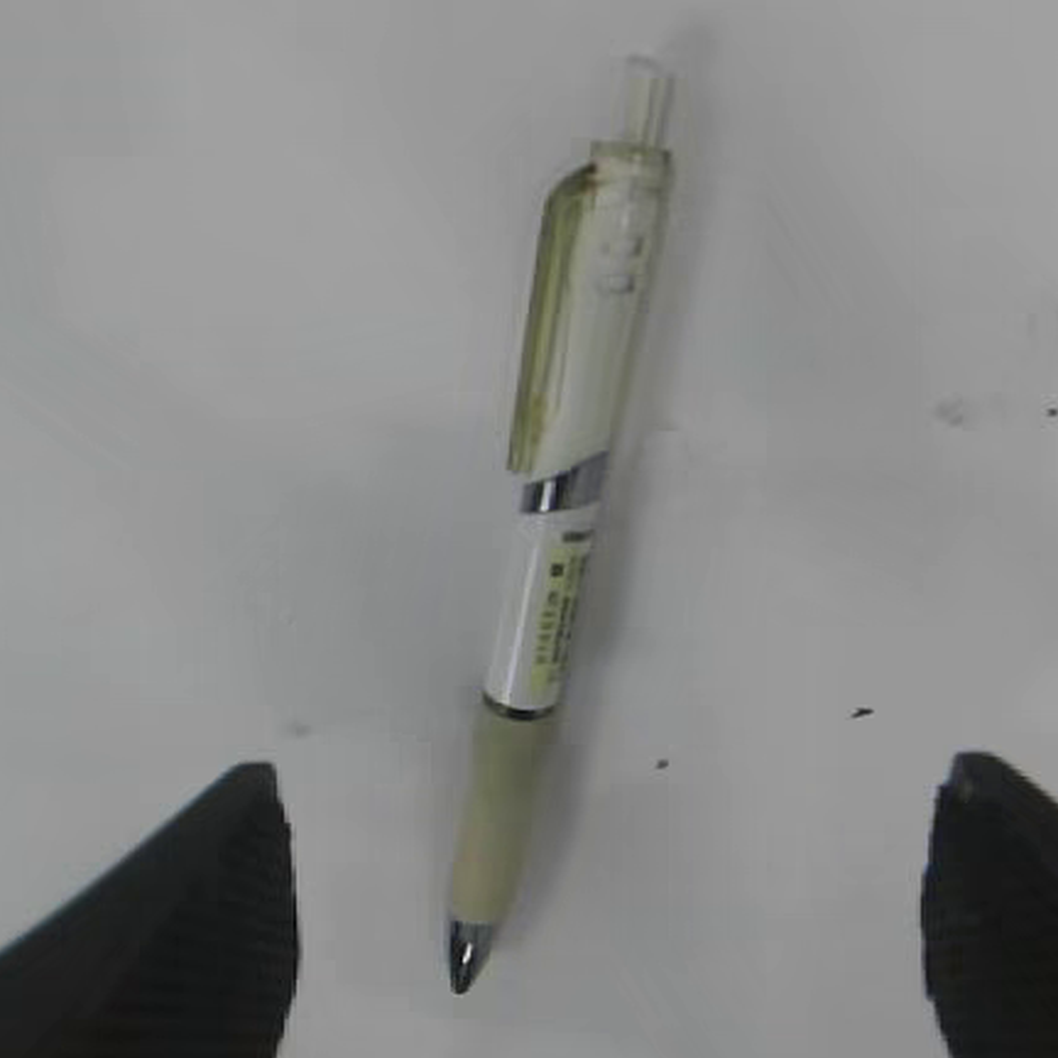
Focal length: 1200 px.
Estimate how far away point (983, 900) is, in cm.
10.3
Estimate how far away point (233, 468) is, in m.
0.184
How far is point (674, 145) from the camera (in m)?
0.169
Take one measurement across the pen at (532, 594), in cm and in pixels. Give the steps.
Real span ~ 15.0 cm
Edge pixels: (459, 993), (631, 61)
Apparent span = sqrt((631 - 459)**2 + (993 - 61)**2) = 948 px
